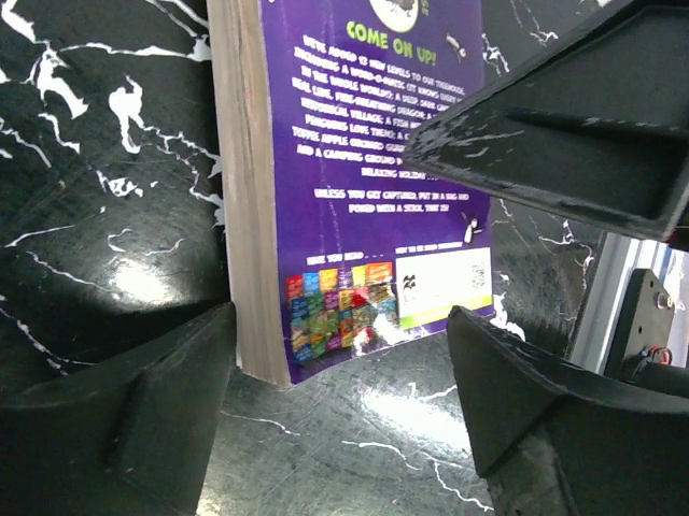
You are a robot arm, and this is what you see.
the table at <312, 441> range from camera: 0.175m
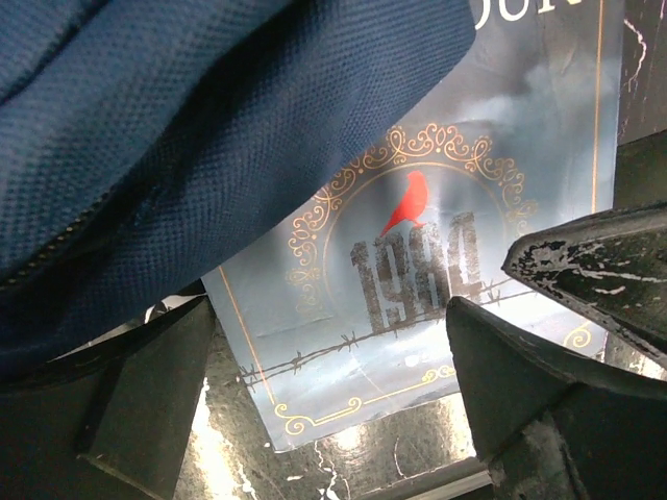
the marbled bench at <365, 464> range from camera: 0.202m
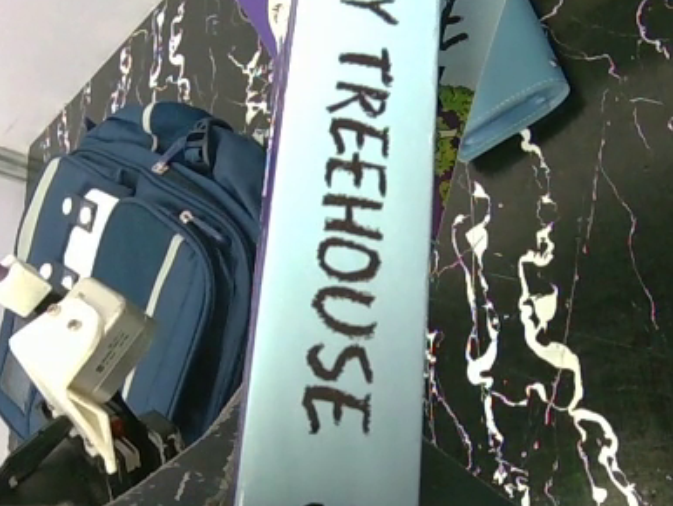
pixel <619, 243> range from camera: 0.342m
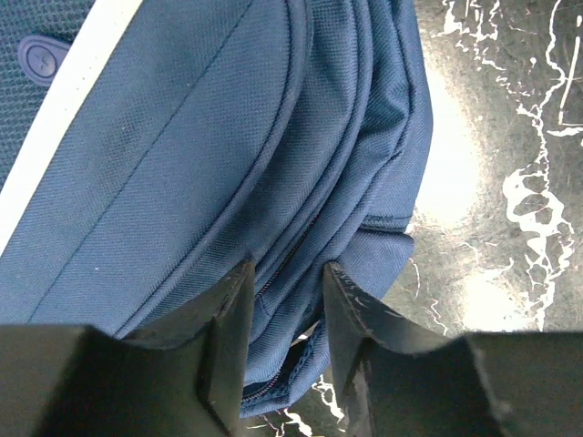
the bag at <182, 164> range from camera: 0.133m
